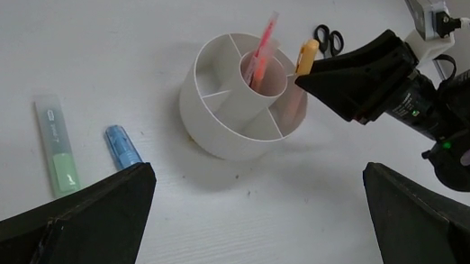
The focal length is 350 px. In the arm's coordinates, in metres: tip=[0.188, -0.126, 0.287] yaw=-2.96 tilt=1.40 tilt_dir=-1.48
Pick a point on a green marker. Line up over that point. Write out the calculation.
Green marker: at (65, 182)
Going straight down, the gripper lands at: (147, 257)
Offset right in the picture ≈ -0.092 m
Offset up in the picture ≈ 0.064 m
Picture right, in the arm's axes = (cos(yaw), sin(yaw)) = (cos(-2.96), sin(-2.96)) = (-0.984, -0.181)
Picture up, in the arm's axes = (-sin(yaw), cos(yaw)) = (0.181, -0.984)
Move = offset right × picture right + offset up × picture up = -0.092 × (-0.984, -0.181) + 0.064 × (0.181, -0.984) = (0.102, -0.046) m
New position = tip + move = (0.188, -0.126) + (0.102, -0.046) = (0.290, -0.172) m
Distance to move = √(0.102² + (-0.046)²) = 0.112 m
Lined up to begin with (within 0.02 m)? 0.112 ≥ 0.02, so no
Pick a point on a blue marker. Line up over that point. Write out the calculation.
Blue marker: at (124, 155)
Going straight down, the gripper lands at: (147, 257)
Offset right in the picture ≈ -0.042 m
Offset up in the picture ≈ 0.104 m
Picture right, in the arm's axes = (cos(yaw), sin(yaw)) = (cos(-2.96), sin(-2.96)) = (-0.984, -0.181)
Picture up, in the arm's axes = (-sin(yaw), cos(yaw)) = (0.181, -0.984)
Move = offset right × picture right + offset up × picture up = -0.042 × (-0.984, -0.181) + 0.104 × (0.181, -0.984) = (0.060, -0.095) m
New position = tip + move = (0.188, -0.126) + (0.060, -0.095) = (0.248, -0.221) m
Distance to move = √(0.060² + (-0.095)²) = 0.112 m
Lined up to begin with (within 0.02 m)? 0.112 ≥ 0.02, so no
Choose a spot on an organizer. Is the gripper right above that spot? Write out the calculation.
Organizer: at (227, 114)
Going straight down, the gripper lands at: (147, 257)
Offset right in the picture ≈ 0.062 m
Offset up in the picture ≈ 0.162 m
Picture right, in the arm's axes = (cos(yaw), sin(yaw)) = (cos(-2.96), sin(-2.96)) = (-0.984, -0.181)
Picture up, in the arm's axes = (-sin(yaw), cos(yaw)) = (0.181, -0.984)
Move = offset right × picture right + offset up × picture up = 0.062 × (-0.984, -0.181) + 0.162 × (0.181, -0.984) = (-0.032, -0.171) m
New position = tip + move = (0.188, -0.126) + (-0.032, -0.171) = (0.156, -0.297) m
Distance to move = √((-0.032)² + (-0.171)²) = 0.174 m
Lined up (within 0.02 m)? 0.174 ≥ 0.02, so no
